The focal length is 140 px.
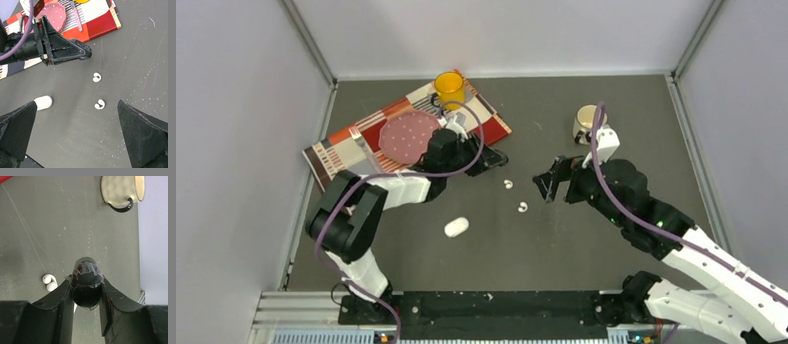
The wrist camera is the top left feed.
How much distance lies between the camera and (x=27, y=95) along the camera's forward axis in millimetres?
484

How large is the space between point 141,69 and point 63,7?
14.98 inches

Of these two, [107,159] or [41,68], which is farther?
[41,68]

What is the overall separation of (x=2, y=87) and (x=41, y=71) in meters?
0.192

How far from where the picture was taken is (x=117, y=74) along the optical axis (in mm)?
392

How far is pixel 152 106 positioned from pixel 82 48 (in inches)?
8.58

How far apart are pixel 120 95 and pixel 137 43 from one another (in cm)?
16.1

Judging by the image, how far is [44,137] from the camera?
0.410 metres

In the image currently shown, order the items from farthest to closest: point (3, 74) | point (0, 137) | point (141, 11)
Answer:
point (3, 74) > point (141, 11) > point (0, 137)

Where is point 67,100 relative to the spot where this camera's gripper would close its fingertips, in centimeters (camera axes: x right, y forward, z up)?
(-4.4, 27.3, -2.9)

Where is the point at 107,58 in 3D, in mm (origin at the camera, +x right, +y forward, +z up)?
(70, 419, 77)

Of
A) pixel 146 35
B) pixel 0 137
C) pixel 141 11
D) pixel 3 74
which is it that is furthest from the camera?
pixel 3 74

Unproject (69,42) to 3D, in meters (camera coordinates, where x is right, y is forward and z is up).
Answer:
(-0.033, 0.309, 0.093)

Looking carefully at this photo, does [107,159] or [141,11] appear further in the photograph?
[141,11]

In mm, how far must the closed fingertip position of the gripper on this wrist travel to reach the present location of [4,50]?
223

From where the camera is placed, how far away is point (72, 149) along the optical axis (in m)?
0.369

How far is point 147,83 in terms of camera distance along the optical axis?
1.169ft

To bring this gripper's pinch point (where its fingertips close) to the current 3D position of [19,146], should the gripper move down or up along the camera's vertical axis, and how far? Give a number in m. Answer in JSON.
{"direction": "down", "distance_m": 0.027}

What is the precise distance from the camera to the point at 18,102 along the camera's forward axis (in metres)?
0.490

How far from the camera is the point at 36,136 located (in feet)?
1.379

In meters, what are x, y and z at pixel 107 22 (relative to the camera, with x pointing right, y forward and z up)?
(0.078, 0.449, 0.203)

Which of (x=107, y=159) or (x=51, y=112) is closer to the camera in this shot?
(x=107, y=159)

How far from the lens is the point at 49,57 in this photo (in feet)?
0.945

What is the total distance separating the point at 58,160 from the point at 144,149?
34.6 centimetres

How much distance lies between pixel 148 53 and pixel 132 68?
0.200ft

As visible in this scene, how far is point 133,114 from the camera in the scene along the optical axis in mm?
109

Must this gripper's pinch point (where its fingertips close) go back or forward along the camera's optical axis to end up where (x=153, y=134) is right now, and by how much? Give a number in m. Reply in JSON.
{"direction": "back", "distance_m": 0.068}
